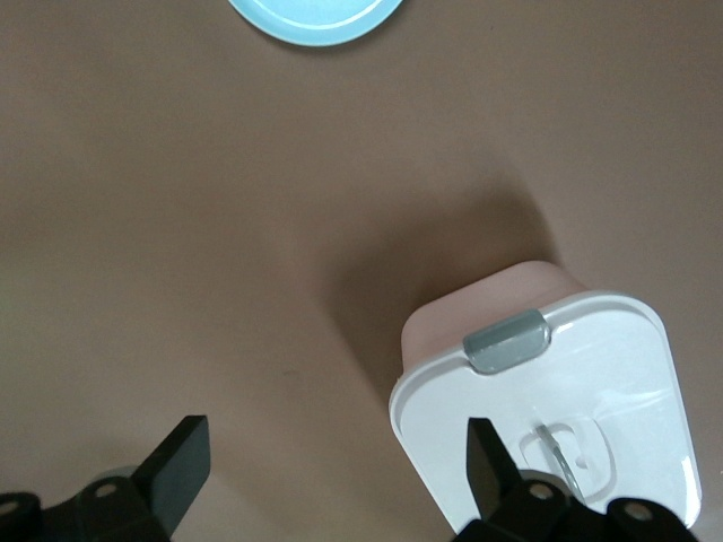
Question: how much further does the gripper need to advance to be level with the light blue plate at (318, 23)
In millimeters, please.
Answer: 231 millimetres

Question: How far do I need to slide sideways to line up with the light blue plate at (318, 23) (millimeters)?
Answer: left: 30 millimetres

Question: In this camera frame, is the light blue plate at (318, 23) above or below where the gripper is pointing, i.e. should it move up or down?
Answer: up

